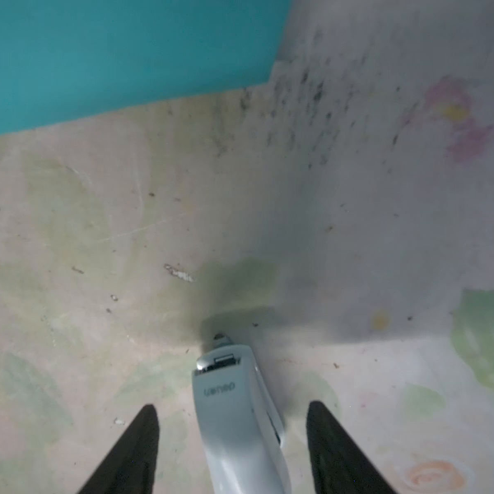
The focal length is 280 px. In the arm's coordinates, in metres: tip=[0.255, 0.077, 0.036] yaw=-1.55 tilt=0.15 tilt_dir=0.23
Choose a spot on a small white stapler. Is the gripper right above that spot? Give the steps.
Small white stapler: at (237, 420)
Where the gripper would land: (228, 414)
Gap right in the image: about 0.003 m
Gap up in the image: about 0.003 m
Image right, in the arm's axes = (cos(yaw), sin(yaw)) = (cos(-1.55), sin(-1.55)) = (0.021, -1.000)
Image up, in the arm's axes = (-sin(yaw), cos(yaw)) = (1.000, 0.021)
Move = gap right * image right + gap up * image up = 0.003 * (0.021, -1.000) + 0.003 * (1.000, 0.021) = (0.003, -0.003) m
Goal = tip + move = (0.255, 0.077) + (0.003, -0.003) = (0.258, 0.074) m
Distance to move = sqrt(0.003^2 + (-0.003)^2) = 0.004 m
Lined up (within 0.02 m)? 0.004 < 0.02, so yes
